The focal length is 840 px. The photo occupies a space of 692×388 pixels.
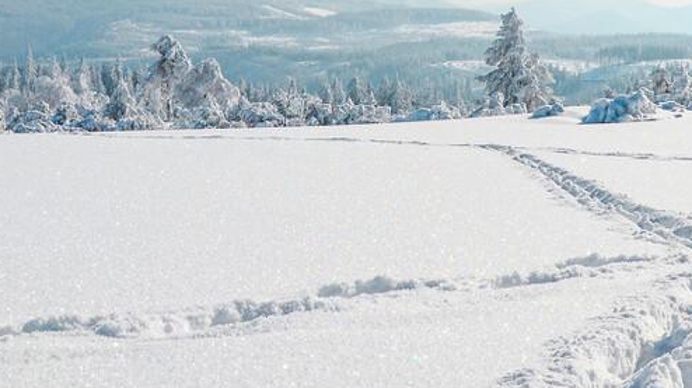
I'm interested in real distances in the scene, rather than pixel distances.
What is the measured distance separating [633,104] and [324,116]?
21.6 meters

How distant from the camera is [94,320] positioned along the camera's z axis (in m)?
5.44

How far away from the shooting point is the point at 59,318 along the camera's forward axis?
214 inches

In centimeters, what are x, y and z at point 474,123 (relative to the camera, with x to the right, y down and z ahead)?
(321, -173, 2041)

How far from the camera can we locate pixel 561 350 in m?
4.61

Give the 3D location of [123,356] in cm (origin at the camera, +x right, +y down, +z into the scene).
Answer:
(-118, 88, 487)

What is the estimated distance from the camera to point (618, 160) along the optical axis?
1253cm

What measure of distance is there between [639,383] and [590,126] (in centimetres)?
1489

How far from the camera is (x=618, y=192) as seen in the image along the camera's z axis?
9.39 m

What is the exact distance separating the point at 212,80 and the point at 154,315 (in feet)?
156

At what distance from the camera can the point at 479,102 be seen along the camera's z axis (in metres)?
45.2

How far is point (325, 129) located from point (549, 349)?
1569cm

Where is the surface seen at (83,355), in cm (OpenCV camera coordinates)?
(-140, 88, 492)

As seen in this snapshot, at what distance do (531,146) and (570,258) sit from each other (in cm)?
845

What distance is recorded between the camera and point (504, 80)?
133 ft

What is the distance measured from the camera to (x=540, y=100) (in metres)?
40.6

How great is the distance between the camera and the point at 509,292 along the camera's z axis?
581 cm

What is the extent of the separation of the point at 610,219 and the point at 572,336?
3.59 metres
